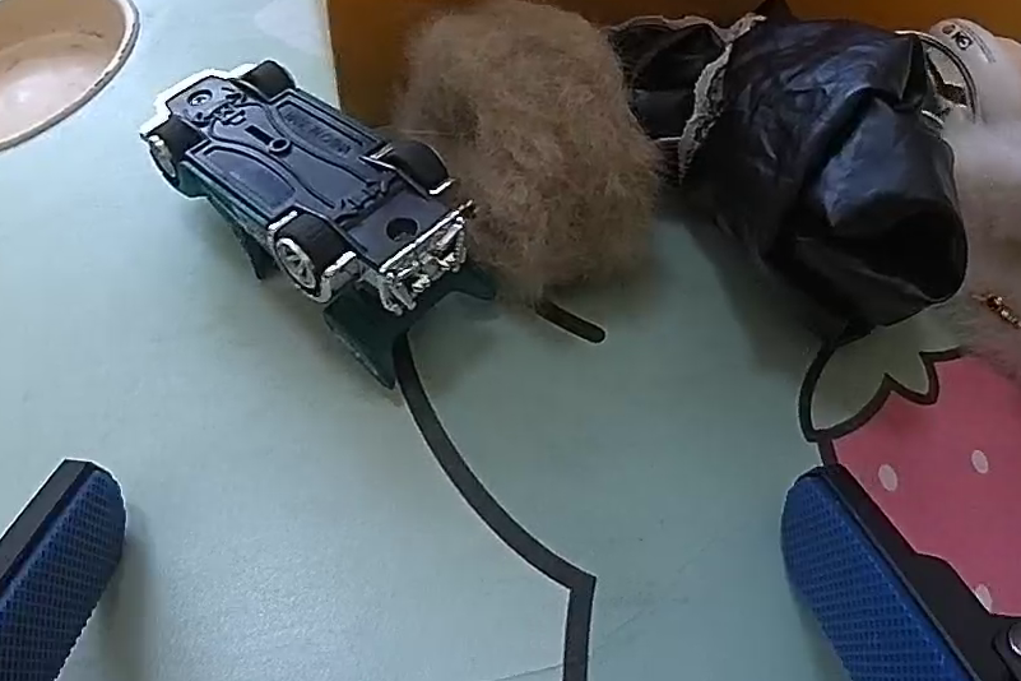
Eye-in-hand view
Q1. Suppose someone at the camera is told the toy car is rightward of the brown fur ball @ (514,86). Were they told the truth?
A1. no

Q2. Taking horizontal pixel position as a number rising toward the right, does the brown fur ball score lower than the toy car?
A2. no

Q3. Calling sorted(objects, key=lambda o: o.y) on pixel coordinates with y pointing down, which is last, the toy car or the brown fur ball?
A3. the toy car

